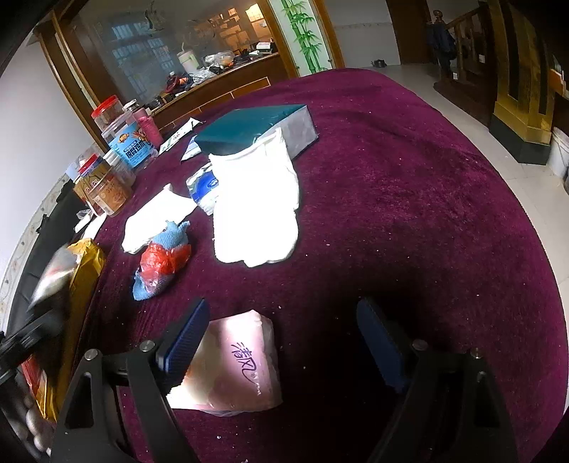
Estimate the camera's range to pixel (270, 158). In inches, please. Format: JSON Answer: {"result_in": 7.2}
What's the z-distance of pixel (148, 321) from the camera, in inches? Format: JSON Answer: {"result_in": 6.6}
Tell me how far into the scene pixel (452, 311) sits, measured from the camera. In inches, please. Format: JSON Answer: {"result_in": 3.7}
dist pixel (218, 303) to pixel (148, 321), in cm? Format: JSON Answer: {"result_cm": 8.4}
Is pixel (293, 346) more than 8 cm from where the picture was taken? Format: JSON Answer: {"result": true}
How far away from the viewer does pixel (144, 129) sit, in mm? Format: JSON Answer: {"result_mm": 454}
